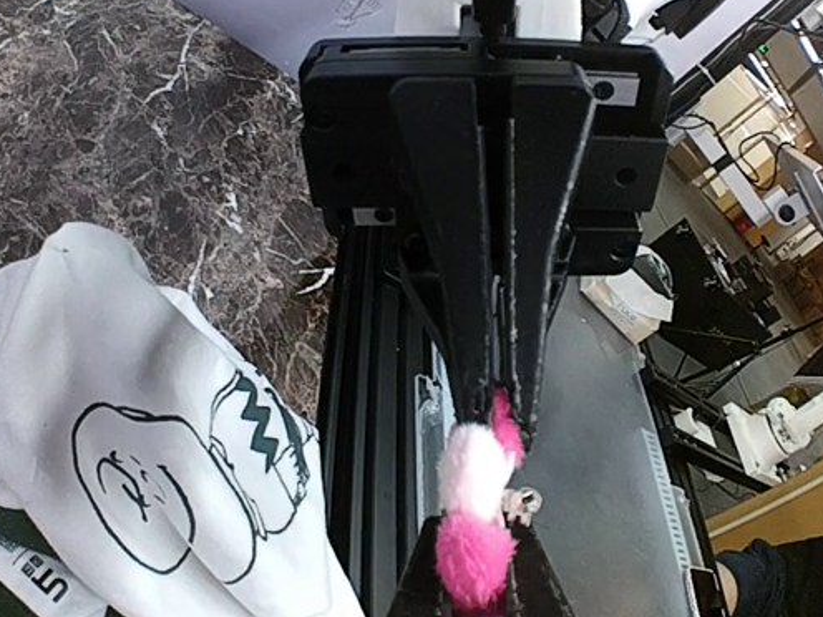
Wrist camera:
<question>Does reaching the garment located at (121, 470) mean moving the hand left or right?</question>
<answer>Left</answer>
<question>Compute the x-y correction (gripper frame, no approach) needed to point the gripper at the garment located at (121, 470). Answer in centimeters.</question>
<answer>12.3 cm left, then 5.9 cm down</answer>
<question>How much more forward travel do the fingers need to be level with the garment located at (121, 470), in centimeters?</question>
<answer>Around 6.0 cm</answer>
